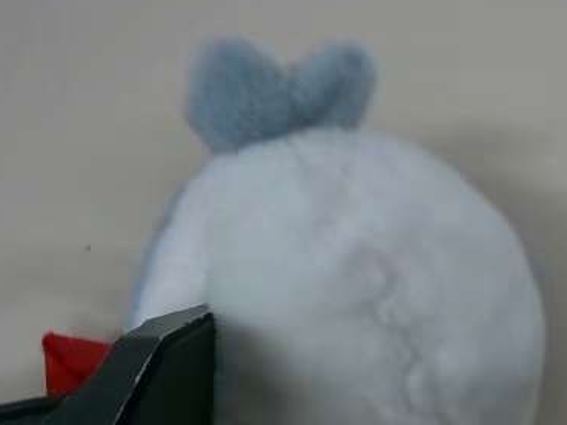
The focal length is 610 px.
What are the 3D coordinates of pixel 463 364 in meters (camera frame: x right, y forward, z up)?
(0.028, 0.090, -0.024)

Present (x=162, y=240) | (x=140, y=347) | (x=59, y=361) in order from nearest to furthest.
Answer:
(x=140, y=347) < (x=162, y=240) < (x=59, y=361)

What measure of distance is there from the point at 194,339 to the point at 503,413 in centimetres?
5.6

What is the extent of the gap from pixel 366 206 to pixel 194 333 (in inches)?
1.27

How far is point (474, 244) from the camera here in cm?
9.9

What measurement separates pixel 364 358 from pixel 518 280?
0.124 ft

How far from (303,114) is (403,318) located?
0.161ft

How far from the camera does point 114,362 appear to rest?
0.075m

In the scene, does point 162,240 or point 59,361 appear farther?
point 59,361

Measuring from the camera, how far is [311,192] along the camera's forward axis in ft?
0.315

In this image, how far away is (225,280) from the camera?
0.096 metres

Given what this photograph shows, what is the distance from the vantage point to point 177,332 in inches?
3.21

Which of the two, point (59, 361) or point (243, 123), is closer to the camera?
point (243, 123)

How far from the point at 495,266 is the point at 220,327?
0.047 metres

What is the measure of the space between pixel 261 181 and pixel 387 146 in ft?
0.080

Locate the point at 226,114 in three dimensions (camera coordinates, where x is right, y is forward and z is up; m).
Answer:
(-0.010, 0.117, 0.018)

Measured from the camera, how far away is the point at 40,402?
13.8 centimetres

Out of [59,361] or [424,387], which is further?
[59,361]

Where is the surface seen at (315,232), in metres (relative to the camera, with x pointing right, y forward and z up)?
(0.005, 0.093, -0.003)

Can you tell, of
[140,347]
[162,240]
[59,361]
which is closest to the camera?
[140,347]

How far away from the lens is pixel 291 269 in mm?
92

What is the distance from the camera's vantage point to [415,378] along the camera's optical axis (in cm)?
8.8

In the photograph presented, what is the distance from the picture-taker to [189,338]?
8.3 centimetres
